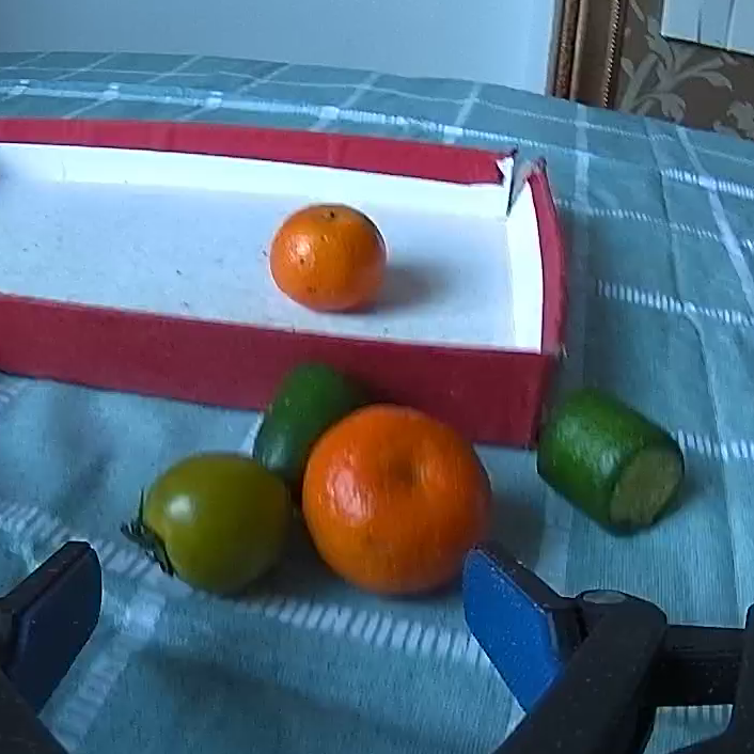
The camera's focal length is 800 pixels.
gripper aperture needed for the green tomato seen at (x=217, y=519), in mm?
33 mm
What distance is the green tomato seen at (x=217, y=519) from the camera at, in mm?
171 mm
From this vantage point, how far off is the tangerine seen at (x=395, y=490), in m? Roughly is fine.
0.17 m
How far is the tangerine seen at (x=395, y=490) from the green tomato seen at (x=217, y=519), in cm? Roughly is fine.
4 cm
